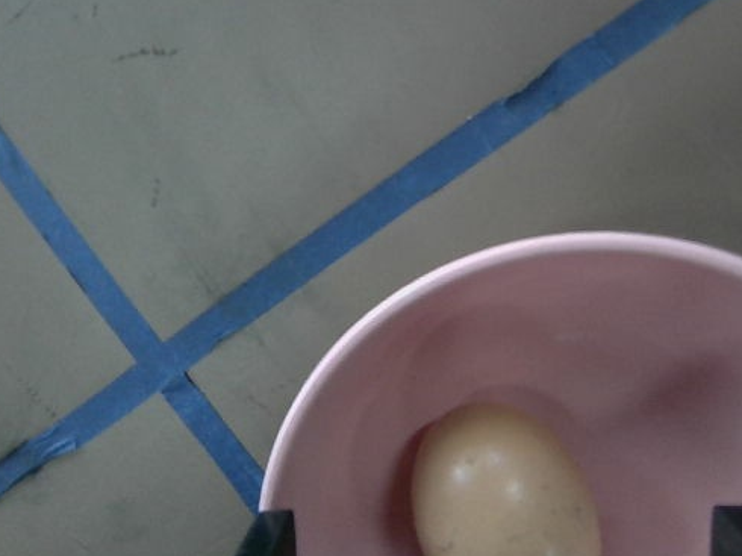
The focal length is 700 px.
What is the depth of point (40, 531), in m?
0.21
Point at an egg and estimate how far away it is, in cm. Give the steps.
Pixel: (506, 515)
Endpoints: (414, 519), (597, 519)
Apparent size = 597 − 414 = 183 px
Physical size ≈ 4.3 cm
Depth = focal length × physical size ÷ apparent size = 700 × 4.3 ÷ 183 = 16.4 cm
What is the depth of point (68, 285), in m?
0.20
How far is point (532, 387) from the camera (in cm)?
18.3
